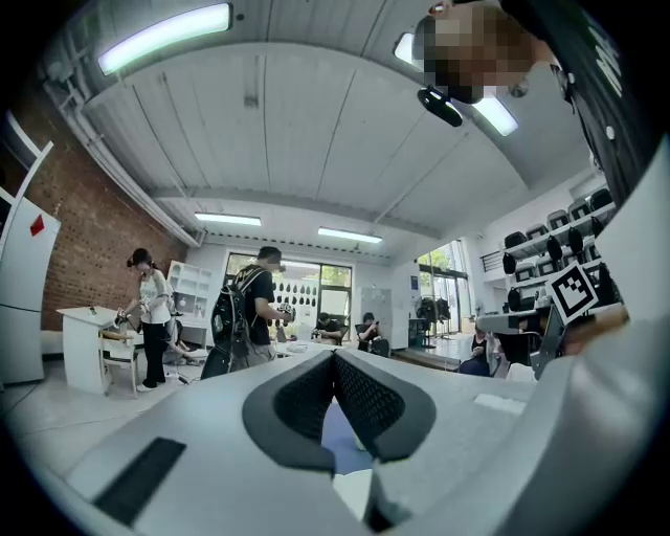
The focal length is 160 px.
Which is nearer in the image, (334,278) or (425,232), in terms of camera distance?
(425,232)

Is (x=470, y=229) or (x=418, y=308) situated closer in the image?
(x=470, y=229)

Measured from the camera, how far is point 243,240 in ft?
12.530

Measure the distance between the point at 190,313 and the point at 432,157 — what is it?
17.130 ft

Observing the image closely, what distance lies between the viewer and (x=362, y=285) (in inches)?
179.96

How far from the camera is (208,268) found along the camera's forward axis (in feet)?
11.508

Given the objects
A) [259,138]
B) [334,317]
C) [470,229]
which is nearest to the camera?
[259,138]

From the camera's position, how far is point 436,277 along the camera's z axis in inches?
205.39

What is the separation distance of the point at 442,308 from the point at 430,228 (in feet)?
10.128

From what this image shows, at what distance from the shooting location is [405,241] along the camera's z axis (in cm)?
370.0

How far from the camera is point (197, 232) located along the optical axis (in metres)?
3.343

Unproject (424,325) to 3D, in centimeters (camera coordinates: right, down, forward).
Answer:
(279.4, 178.5, 438.4)

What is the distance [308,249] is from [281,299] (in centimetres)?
154.1

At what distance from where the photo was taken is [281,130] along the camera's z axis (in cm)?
133.2

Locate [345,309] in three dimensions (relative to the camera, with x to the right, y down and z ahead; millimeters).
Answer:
(328, 1218, 4532)

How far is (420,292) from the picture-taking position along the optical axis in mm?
4912

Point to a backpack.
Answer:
(227,316)

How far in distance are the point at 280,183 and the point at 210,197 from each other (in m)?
1.175
